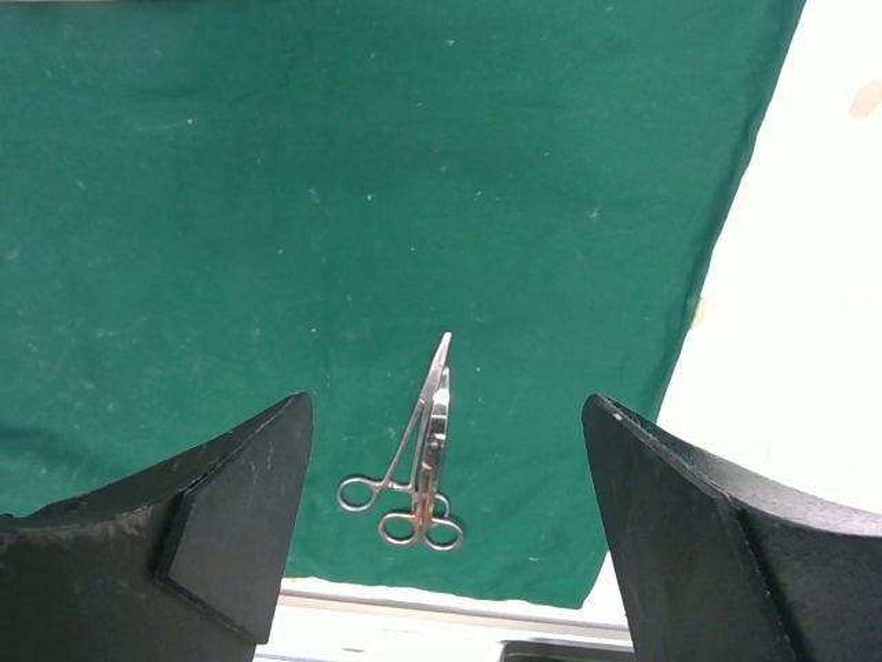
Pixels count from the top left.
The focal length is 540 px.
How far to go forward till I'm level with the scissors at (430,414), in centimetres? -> 8.0
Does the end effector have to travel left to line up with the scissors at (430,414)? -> Yes.
